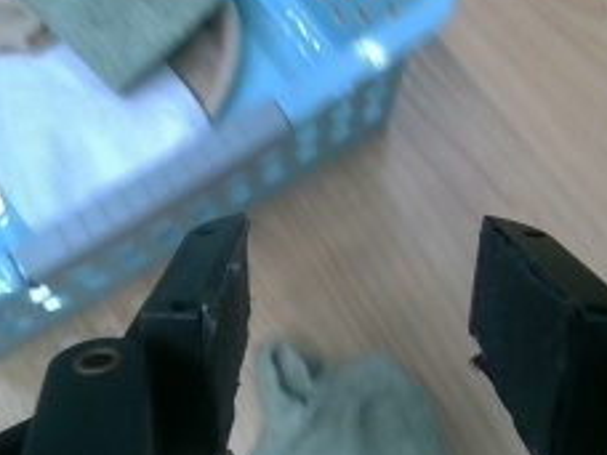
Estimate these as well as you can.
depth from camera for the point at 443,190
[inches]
About 9.3 inches
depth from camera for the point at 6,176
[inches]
About 8.5 inches
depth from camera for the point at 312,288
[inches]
About 8.9 inches
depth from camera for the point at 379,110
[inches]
About 8.8 inches
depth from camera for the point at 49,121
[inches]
About 8.8 inches
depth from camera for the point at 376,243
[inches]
About 9.0 inches
